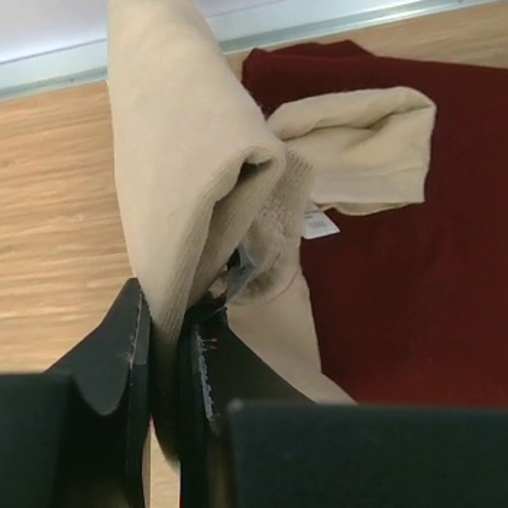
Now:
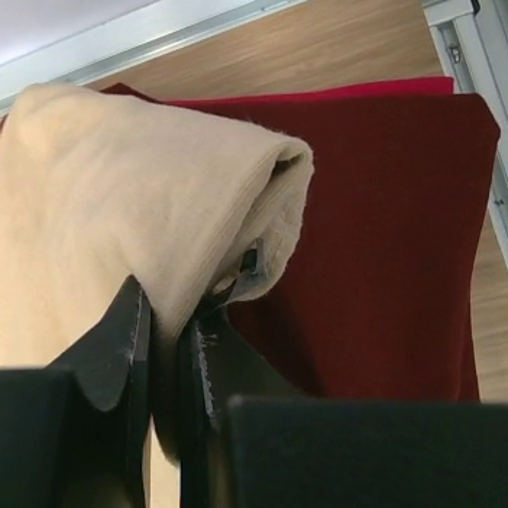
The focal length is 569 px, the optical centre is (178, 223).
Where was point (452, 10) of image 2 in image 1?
out of view
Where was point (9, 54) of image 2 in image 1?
[232, 5]
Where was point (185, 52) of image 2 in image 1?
[399, 25]
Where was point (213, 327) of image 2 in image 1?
on the gripper
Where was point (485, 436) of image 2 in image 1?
on the gripper
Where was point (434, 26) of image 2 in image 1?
out of view
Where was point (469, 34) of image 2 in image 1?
out of view
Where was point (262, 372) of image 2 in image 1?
on the gripper
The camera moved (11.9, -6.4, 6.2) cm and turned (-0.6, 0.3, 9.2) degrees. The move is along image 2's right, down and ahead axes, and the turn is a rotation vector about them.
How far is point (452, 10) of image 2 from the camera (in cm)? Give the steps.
Same point in image 1: out of view, so can't triangulate
Depth by eye ≈ 29.6 cm
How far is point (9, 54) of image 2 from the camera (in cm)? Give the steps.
Same point in image 1: (232, 5)
Lens distortion: small
Corrected for the turn = (232, 5) rotated by (0.6, -0.3, -9.2) degrees = (193, -7)
Parallax in x = 193 - 9 = 184 px
Pixels from centre = 193 - 178 = 15 px
Depth = (focal length × move right - pixels from centre × move ahead) / parallax = (569 × 11.9 - 15 × 6.2) / 184 = (6771.1 - 93) / 184 = 6678.1 / 184 = 36.3 cm
